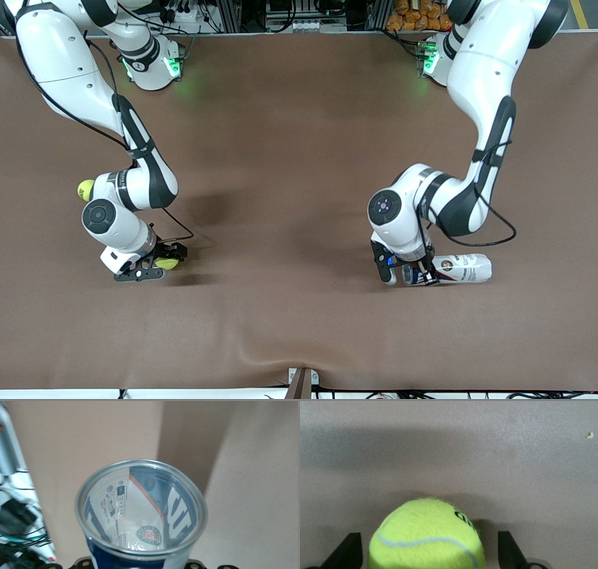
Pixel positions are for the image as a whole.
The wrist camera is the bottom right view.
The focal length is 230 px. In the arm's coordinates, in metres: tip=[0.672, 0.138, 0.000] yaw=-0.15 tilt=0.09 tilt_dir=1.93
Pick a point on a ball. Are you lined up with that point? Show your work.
Ball: pixel (427, 547)
Going straight down, the gripper lands at: (430, 536)
Gap right in the picture ~ 0.004 m
Gap up in the picture ~ 0.014 m (measured parallel to the ground, though from here the point appears below the landing spot)
Picture right, in the arm's axes = (cos(yaw), sin(yaw)) = (cos(-0.15), sin(-0.15)) = (0.989, -0.149)
Picture up, in the arm's axes = (-sin(yaw), cos(yaw)) = (0.149, 0.989)
Move = gap right * picture right + gap up * picture up = 0.004 * (0.989, -0.149) + 0.014 * (0.149, 0.989) = (0.006, 0.013) m
Target = tip + move = (0.672, 0.138) + (0.006, 0.013) = (0.678, 0.151) m
Distance to move = sqrt(0.006**2 + 0.013**2) = 0.014 m
Lined up (within 0.02 m)? 0.014 < 0.02, so yes
